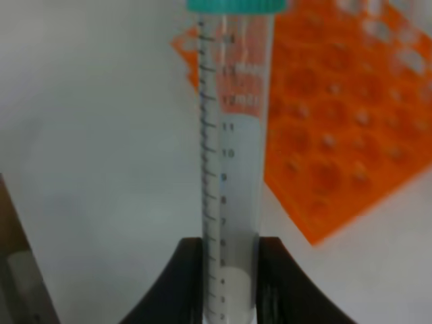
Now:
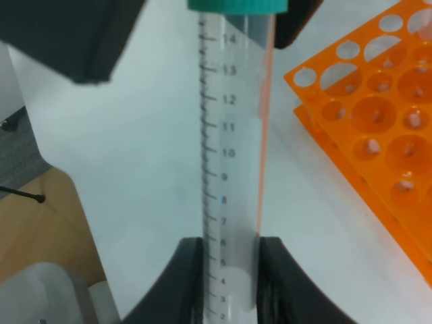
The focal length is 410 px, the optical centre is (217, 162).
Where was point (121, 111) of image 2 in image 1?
[30, 72]
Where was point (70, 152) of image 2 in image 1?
out of view
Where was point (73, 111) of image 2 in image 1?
out of view
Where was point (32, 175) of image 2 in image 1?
out of view
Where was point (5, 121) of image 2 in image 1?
out of view
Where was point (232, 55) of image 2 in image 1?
moved
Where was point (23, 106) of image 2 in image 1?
out of view
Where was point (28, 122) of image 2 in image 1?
out of view
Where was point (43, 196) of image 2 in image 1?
out of view
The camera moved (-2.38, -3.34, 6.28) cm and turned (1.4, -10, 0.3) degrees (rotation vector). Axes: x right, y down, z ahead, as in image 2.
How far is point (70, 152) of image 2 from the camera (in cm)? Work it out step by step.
Match in image 1: out of view, so can't triangulate
Depth ≈ 41.3 cm
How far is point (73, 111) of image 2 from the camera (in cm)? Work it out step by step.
Match in image 1: out of view, so can't triangulate
Depth ≈ 43.3 cm
